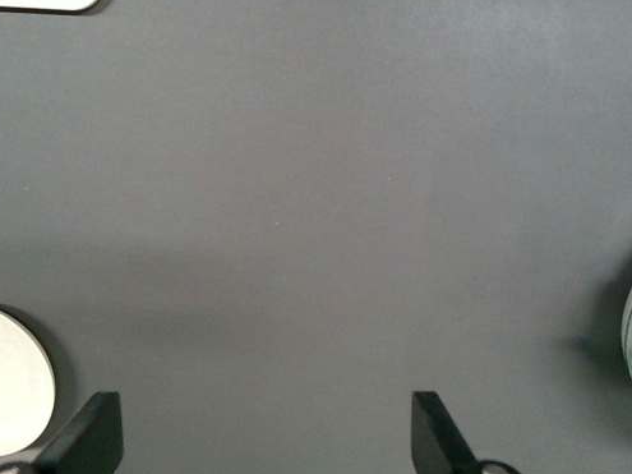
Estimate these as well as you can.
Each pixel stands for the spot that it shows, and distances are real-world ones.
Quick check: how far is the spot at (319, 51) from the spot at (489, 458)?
49.3 centimetres
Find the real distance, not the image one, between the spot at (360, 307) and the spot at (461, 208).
14.9 centimetres
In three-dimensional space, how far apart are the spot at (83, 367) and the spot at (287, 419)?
25.3 centimetres
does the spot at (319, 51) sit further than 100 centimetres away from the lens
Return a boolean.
False
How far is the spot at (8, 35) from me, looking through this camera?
49.1 centimetres
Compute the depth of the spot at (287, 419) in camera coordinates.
58.3 centimetres
